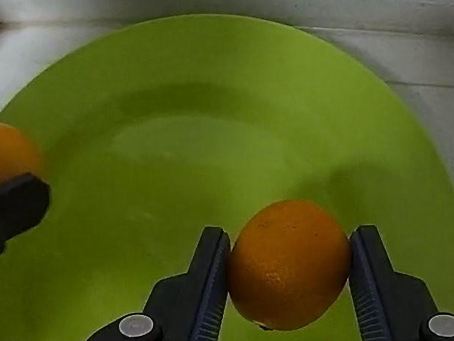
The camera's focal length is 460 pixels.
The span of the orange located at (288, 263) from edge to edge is 2.8cm.
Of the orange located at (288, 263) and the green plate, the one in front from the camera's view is the orange.
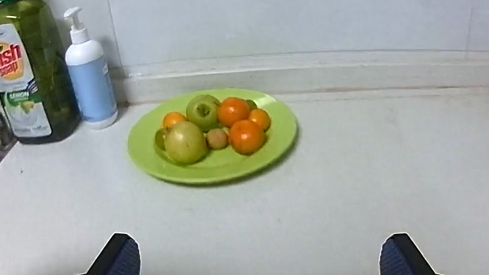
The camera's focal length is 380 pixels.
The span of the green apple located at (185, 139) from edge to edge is 4.8cm.
